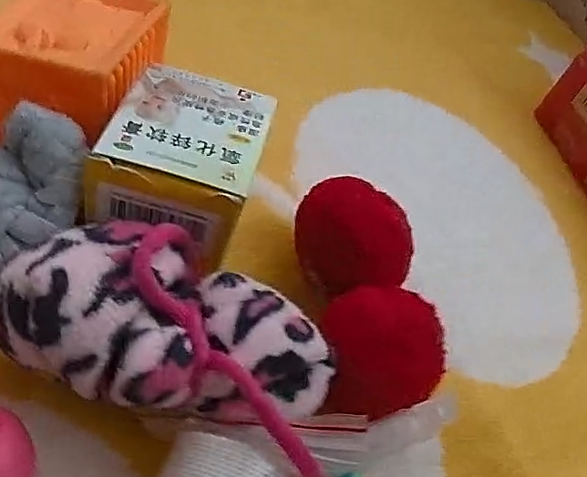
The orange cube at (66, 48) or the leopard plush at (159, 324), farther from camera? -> orange cube
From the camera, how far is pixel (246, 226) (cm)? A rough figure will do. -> 20
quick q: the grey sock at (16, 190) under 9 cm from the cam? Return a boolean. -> false
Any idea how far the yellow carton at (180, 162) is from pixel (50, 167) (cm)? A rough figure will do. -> 4
